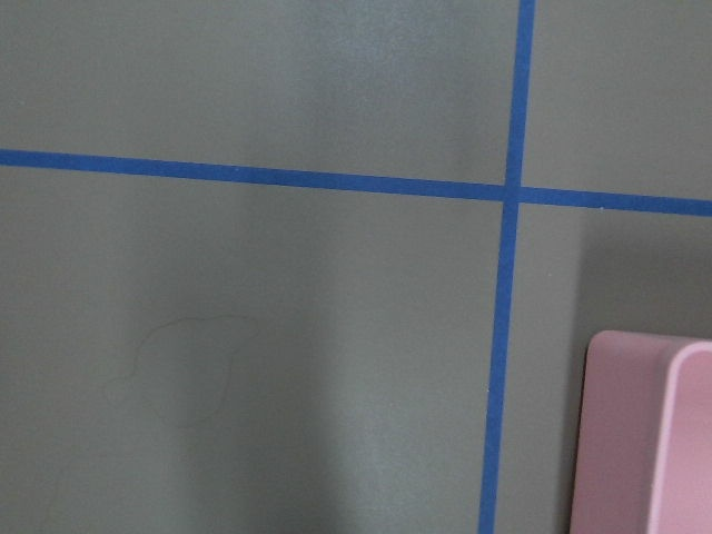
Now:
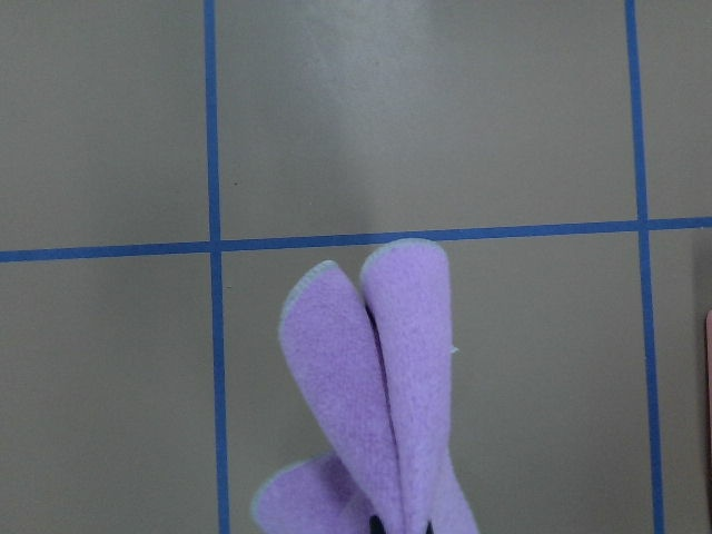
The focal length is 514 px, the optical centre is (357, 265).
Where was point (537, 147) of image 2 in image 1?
[369, 58]
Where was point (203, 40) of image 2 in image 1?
out of view
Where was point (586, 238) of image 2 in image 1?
[424, 203]
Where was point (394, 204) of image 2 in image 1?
[145, 117]
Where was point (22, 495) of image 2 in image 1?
out of view
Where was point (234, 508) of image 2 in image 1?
out of view
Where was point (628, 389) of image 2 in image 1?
[454, 433]
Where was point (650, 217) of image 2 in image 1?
[524, 183]
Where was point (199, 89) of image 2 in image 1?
out of view
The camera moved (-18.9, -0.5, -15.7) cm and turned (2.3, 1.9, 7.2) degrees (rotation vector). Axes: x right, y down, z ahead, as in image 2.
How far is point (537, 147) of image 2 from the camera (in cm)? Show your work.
Match in image 1: (369, 58)
Lens distortion: small
Corrected for the turn = (369, 58) rotated by (-2.3, -1.9, -7.2) degrees = (328, 83)
Parallax in x = 328 - 537 = -209 px
Pixels from centre = 328 - 357 = -29 px
Depth = (focal length * move right - pixels from centre * move ahead) / parallax = (514 * (-18.9) - (-29) * (-15.7)) / (-209) = (-9714.6 - 455.3) / (-209) = -10169.9 / (-209) = 48.7 cm
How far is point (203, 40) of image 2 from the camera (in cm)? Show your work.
Match in image 1: out of view, so can't triangulate
Depth by eye: about 48.0 cm
